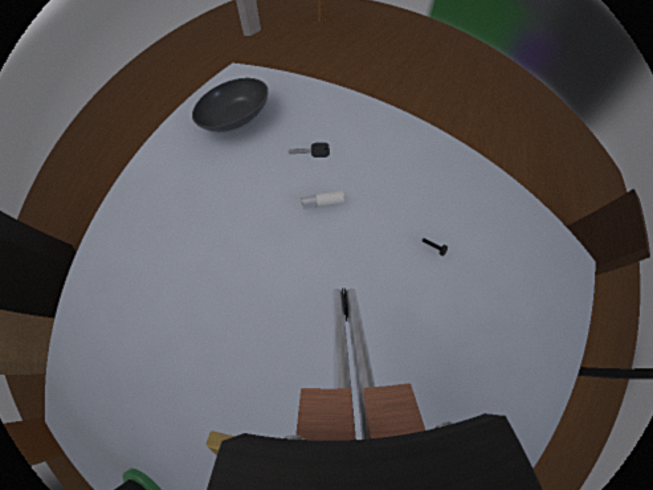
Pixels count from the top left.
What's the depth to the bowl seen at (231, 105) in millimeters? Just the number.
330
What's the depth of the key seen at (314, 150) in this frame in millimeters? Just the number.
299
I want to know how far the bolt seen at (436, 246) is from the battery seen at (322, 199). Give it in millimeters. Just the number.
149
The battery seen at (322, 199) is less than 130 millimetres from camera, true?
No
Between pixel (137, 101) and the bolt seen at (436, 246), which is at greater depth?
pixel (137, 101)
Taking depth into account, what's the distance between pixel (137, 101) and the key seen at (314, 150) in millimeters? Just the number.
2652
